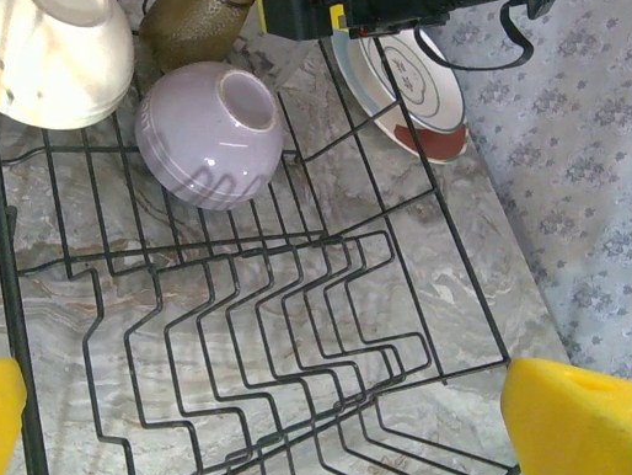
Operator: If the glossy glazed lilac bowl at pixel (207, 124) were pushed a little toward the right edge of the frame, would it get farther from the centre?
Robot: No
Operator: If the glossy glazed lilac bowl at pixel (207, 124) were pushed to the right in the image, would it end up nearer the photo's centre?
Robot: Yes
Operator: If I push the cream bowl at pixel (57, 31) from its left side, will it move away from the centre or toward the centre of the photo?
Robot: Toward the centre
